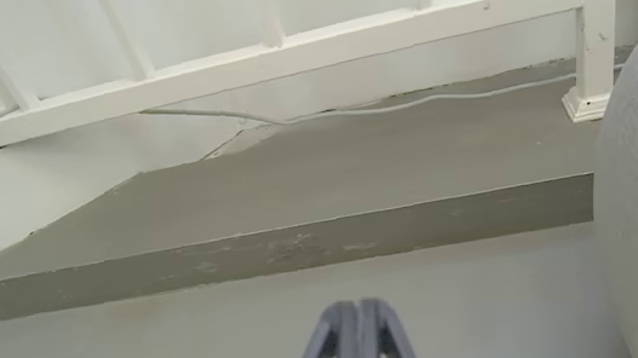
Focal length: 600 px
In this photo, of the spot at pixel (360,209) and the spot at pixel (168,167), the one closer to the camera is the spot at pixel (360,209).
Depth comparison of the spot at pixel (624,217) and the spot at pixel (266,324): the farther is the spot at pixel (266,324).
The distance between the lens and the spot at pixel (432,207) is seventy-four centimetres.
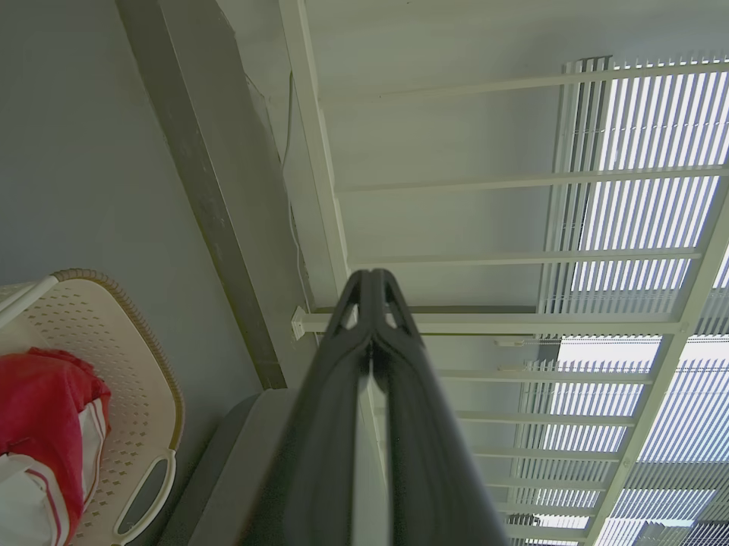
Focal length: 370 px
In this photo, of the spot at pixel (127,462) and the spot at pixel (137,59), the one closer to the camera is the spot at pixel (127,462).
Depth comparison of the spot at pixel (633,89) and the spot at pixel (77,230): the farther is the spot at pixel (633,89).
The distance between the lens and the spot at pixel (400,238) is one hundred eight centimetres.
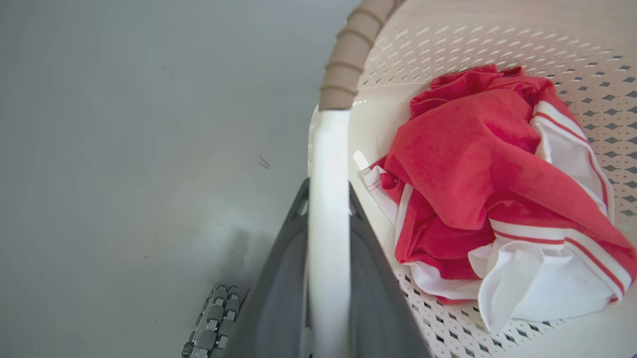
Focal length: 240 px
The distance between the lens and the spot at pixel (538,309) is fifteen centimetres.
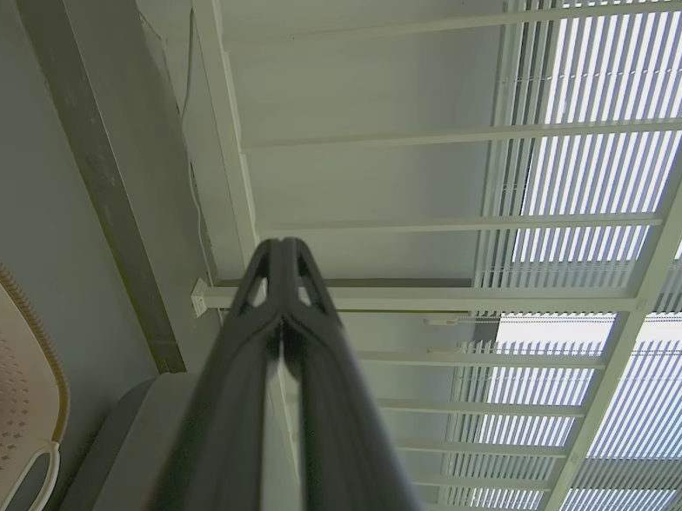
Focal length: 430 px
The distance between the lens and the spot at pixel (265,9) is eighty-one centimetres.
